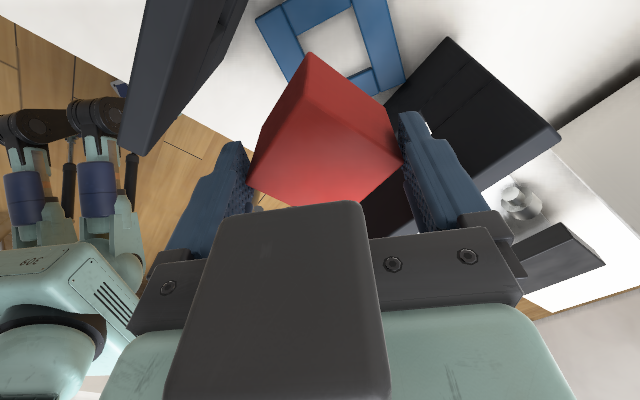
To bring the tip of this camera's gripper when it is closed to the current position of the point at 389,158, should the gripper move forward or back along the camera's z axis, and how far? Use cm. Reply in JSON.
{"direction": "back", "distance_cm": 2.3}

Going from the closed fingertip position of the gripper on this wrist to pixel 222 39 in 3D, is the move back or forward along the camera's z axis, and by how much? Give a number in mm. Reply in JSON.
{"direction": "forward", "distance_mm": 32}

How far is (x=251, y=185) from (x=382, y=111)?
9.0cm

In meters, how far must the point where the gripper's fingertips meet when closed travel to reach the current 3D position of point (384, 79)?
0.136

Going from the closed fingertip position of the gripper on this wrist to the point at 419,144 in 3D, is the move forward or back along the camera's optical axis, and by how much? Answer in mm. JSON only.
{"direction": "back", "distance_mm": 37}

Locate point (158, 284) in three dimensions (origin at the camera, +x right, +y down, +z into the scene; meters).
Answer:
(-0.045, 0.024, 0.077)

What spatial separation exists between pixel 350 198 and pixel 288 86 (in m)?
0.074

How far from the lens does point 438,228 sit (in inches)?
3.85

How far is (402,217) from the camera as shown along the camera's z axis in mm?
178

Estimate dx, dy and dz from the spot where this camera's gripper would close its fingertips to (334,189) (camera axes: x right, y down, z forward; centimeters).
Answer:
(0.7, 2.4, -0.8)

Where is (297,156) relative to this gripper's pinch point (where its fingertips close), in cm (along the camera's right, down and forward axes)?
(-1.2, 0.8, -2.3)

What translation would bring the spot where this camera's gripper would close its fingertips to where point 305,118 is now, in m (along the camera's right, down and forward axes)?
(-0.007, -0.006, -0.037)

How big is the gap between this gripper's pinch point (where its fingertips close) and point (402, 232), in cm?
7.7

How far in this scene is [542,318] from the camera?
2.263 m

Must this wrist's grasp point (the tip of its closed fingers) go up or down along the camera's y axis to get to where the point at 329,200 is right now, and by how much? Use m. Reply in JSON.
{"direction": "down", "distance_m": 0.029}

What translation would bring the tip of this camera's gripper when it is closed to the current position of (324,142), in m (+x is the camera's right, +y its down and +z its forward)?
(0.001, 0.003, -0.029)

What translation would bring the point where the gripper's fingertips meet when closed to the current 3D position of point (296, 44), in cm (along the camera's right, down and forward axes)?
(-2.0, -10.2, 7.5)

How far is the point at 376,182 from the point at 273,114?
0.073 metres

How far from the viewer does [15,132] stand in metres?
0.613

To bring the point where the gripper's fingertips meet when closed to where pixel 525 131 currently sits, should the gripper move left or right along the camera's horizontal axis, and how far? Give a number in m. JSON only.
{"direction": "right", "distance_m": 0.098}
